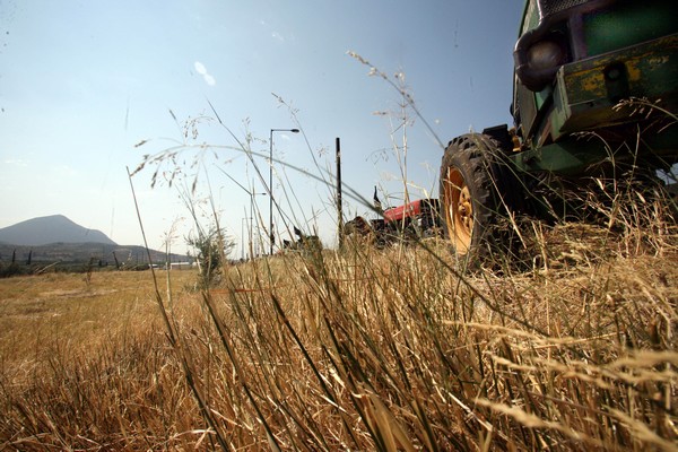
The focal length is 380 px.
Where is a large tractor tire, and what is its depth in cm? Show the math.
Position in the image: (472, 194)
Opposite edges: (472, 133), (474, 259)
Span in pixels = √((474 - 472)² + (259 - 133)²) = 126 px
Actual span ≈ 122.9 cm
Depth = focal length × actual span / span in pixels = 380 × 122.9 / 126 = 370.7 cm
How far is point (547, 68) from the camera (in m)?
3.50
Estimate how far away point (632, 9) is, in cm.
352.2
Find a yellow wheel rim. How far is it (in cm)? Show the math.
Position in the image: (459, 210)
Opposite edges: (453, 167), (463, 253)
Span in pixels = √((463 - 453)² + (253 - 167)²) = 87 px
Actual span ≈ 104.8 cm
Depth = focal length × actual span / span in pixels = 380 × 104.8 / 87 = 457.7 cm
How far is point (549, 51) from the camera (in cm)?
354.2
